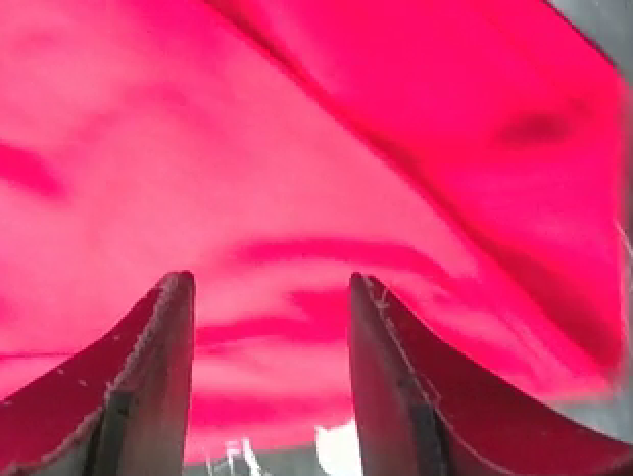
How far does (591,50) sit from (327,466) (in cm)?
15.9

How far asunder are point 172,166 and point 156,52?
1.36 inches

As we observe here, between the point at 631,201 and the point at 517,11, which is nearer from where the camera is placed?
the point at 517,11

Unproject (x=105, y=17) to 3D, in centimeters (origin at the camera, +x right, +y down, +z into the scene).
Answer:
(-5.9, -6.2, 21.8)

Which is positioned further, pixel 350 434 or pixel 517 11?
pixel 350 434

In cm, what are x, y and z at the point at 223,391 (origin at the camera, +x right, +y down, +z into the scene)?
(-3.1, 5.0, 26.4)

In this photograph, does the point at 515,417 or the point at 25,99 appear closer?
the point at 515,417

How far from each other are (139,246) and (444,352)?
15.7cm

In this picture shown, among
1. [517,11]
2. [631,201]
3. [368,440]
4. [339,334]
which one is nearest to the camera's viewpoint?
[368,440]

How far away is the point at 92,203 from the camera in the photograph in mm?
243

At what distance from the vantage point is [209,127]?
227mm

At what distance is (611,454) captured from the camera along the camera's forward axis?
0.071m

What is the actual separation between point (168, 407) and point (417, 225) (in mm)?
124

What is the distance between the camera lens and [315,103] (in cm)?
21.7

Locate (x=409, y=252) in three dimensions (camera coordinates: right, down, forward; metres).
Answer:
(0.026, 0.004, 0.231)

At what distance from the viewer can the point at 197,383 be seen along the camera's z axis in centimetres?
26.2

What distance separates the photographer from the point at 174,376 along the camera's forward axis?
12.0 centimetres

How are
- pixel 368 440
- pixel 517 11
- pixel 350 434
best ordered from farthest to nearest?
pixel 350 434 → pixel 517 11 → pixel 368 440

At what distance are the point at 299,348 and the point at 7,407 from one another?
0.555 ft

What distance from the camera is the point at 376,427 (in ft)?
0.364

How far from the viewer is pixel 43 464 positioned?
2.46 inches

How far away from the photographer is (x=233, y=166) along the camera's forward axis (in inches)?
9.11

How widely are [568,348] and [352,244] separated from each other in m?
0.069
